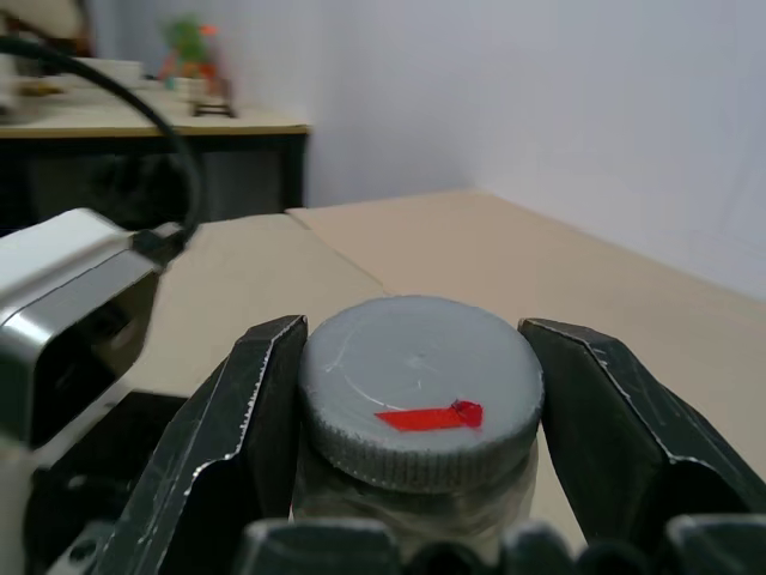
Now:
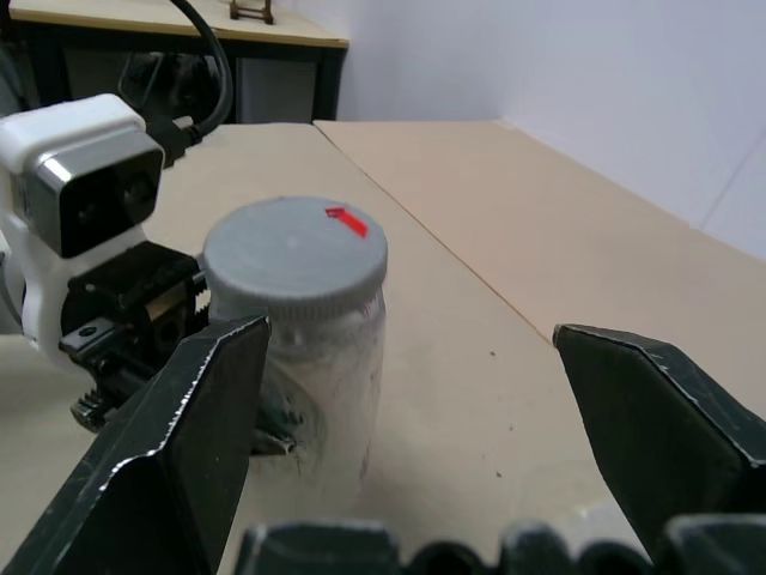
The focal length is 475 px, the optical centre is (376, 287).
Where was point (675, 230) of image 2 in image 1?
[674, 279]
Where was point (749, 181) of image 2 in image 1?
[739, 223]
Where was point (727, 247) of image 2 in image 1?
[729, 290]
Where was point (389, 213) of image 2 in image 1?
hidden
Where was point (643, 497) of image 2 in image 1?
on the gripper
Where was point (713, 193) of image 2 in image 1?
[705, 238]
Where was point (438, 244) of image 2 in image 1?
hidden
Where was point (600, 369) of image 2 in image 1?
on the gripper
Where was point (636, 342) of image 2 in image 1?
on the gripper
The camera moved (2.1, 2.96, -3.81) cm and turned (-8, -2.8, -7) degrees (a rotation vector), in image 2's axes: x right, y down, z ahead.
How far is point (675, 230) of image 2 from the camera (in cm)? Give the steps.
Match in image 1: (674, 279)
Lens distortion: small
With the camera's turn undone = (674, 279) rotated by (8, 2.8, 7) degrees = (712, 250)
Disparity in x = 712 − 675 = 37 px
Pixels from centre = 712 − 376 = 336 px
Depth = (focal length × move right − pixels from centre × move ahead) ÷ disparity = (475 × 2.1 − 336 × (-3.81)) ÷ 37 = (997.5 − (-1280.16)) ÷ 37 = 2277.66 ÷ 37 = 61.6 cm
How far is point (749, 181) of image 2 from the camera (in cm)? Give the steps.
Match in image 1: (739, 223)
Lens distortion: small
With the camera's turn undone = (739, 223) rotated by (8, 2.8, 7) degrees = (796, 200)
Disparity in x = 796 − 749 = 47 px
Pixels from centre = 796 − 376 = 420 px
Depth = (focal length × move right − pixels from centre × move ahead) ÷ disparity = (475 × 2.1 − 420 × (-3.81)) ÷ 47 = (997.5 − (-1600.2)) ÷ 47 = 2597.7 ÷ 47 = 55.3 cm
